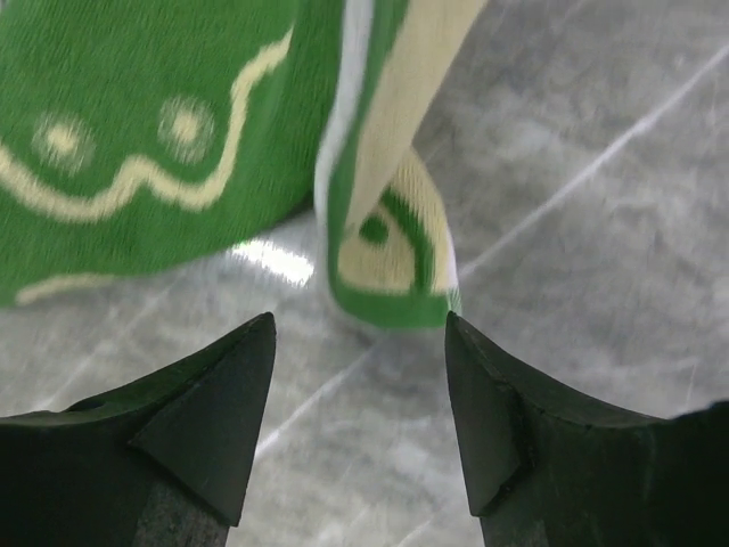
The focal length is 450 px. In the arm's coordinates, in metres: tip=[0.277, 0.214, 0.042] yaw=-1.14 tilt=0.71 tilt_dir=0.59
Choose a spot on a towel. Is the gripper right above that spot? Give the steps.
Towel: pixel (168, 125)
Where the gripper would land: (369, 307)
Gap right in the picture: about -0.073 m
Gap up in the picture: about 0.068 m
Picture right, in the arm's axes = (cos(yaw), sin(yaw)) = (cos(-1.14), sin(-1.14)) = (0.418, -0.909)
Picture up, in the arm's axes = (-sin(yaw), cos(yaw)) = (0.909, 0.418)
Move = gap right * picture right + gap up * picture up = -0.073 * (0.418, -0.909) + 0.068 * (0.909, 0.418) = (0.031, 0.095) m
Goal = tip + move = (0.277, 0.214) + (0.031, 0.095) = (0.308, 0.309) m
Distance to move = sqrt(0.031^2 + 0.095^2) = 0.100 m
Lined up (within 0.02 m)? 0.100 >= 0.02, so no
